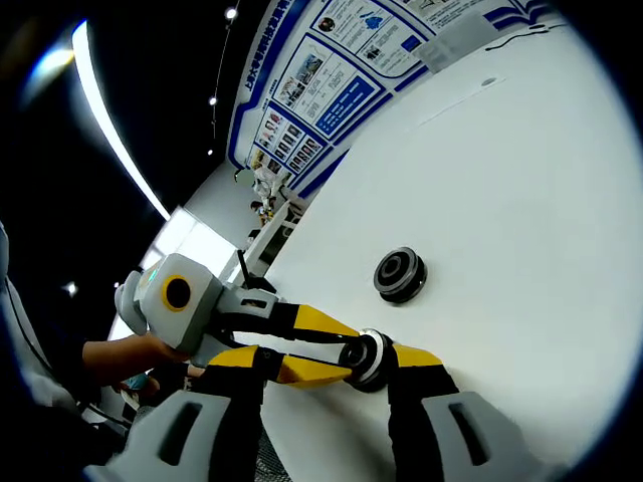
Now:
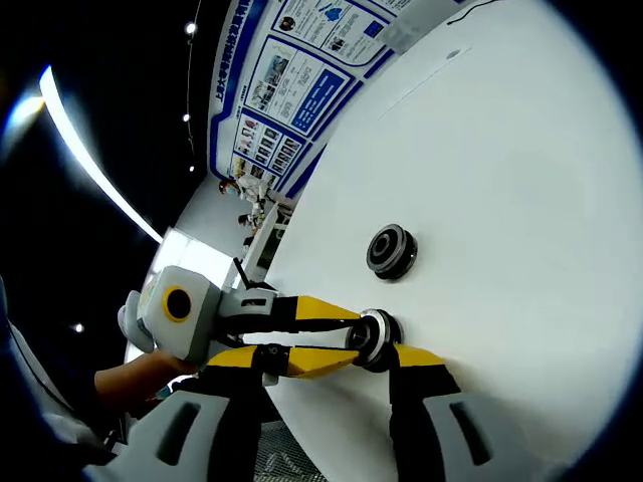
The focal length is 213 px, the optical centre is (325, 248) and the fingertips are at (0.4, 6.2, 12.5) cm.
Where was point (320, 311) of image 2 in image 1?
[320, 323]
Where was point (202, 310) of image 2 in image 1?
[200, 303]
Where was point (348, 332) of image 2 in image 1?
[343, 349]
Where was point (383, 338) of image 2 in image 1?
[379, 360]
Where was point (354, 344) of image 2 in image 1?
[348, 362]
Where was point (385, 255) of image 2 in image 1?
[394, 278]
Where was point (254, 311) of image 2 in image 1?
[253, 312]
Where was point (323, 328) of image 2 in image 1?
[319, 340]
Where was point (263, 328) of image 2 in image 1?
[259, 330]
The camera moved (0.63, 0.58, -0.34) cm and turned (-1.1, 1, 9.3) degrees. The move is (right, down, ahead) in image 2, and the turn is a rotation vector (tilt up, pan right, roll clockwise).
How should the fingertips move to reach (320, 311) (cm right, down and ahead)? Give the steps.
Same point in image 1: (320, 323)
Lens distortion: small
Corrected for the turn = (320, 323) rotated by (1.1, -1, -9.3) degrees = (328, 319)
Disparity in x = 328 - 320 = 8 px, too small to triangulate
Depth ≈ 14.7 cm
Right of the camera ≈ -0.3 cm
Down from the camera ≈ 4.5 cm
Offset = (right, down, depth) - fingertips = (-0.3, 4.5, 14.7) - (0.4, 6.2, 12.5) = (-0.7, -1.7, 2.2) cm
Between the fingers? no
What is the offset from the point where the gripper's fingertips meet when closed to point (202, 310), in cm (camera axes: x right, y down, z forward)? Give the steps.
Same point in image 1: (200, 303)
Lens distortion: too large to triangulate
Depth ≈ 14.1 cm
Right of the camera ≈ -9.6 cm
Down from the camera ≈ 4.8 cm
Offset = (right, down, depth) - fingertips = (-9.6, 4.8, 14.1) - (0.4, 6.2, 12.5) = (-10.0, -1.4, 1.6) cm
Between the fingers? no
